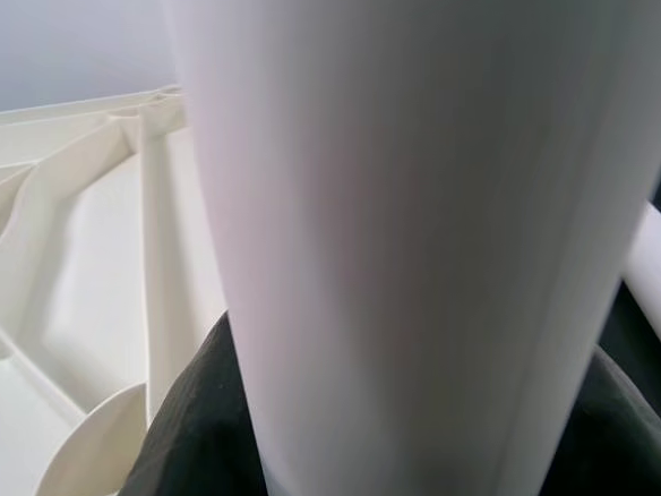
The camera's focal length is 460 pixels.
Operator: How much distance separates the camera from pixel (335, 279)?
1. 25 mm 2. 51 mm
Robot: 2
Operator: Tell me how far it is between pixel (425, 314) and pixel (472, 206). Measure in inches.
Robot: 0.5 in
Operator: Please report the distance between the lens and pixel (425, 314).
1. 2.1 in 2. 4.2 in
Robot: 1
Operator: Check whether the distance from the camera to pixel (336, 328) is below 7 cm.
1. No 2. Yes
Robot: 2
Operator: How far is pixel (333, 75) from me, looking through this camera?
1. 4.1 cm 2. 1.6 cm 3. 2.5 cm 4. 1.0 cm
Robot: 1
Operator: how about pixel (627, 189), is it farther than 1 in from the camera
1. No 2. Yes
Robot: 2
